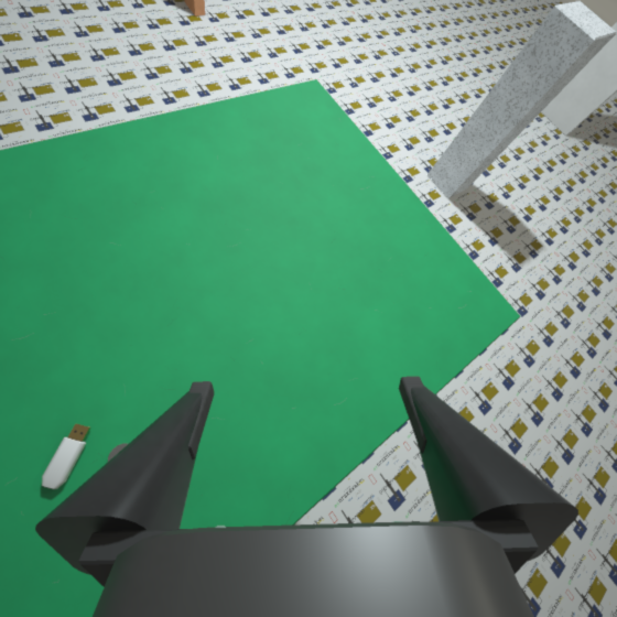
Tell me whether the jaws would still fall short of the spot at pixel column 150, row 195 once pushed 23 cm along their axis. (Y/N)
Y.

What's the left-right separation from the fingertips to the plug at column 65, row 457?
19.9 cm left.

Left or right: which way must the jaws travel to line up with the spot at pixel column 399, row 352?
Right.

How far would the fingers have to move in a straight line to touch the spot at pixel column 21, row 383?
30.1 cm.

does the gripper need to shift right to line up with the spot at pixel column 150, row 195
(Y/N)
N.

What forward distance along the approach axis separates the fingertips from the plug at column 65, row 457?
7.0 cm.

